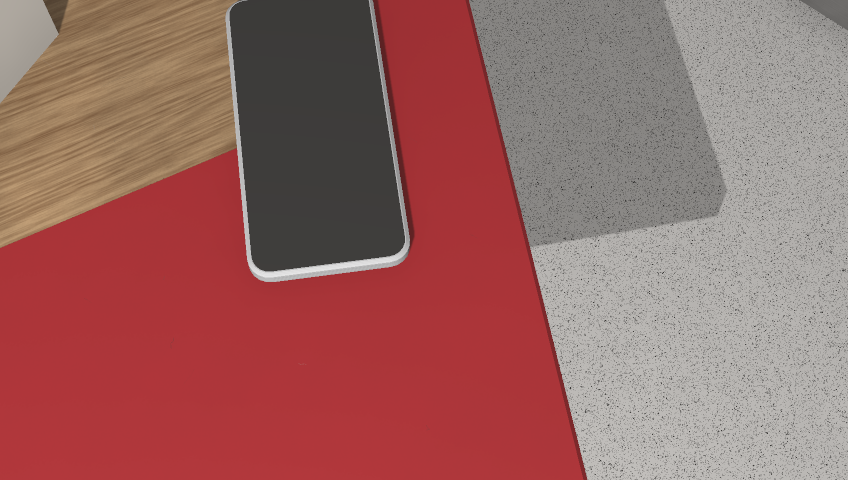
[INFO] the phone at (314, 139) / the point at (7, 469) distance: 18.4 cm
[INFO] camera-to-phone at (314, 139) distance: 51.3 cm
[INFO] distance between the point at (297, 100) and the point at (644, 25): 113.3 cm
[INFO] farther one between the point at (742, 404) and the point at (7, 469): The point at (742, 404)
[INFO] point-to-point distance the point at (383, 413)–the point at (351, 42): 17.2 cm
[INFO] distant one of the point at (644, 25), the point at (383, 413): The point at (644, 25)
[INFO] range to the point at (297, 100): 52.1 cm
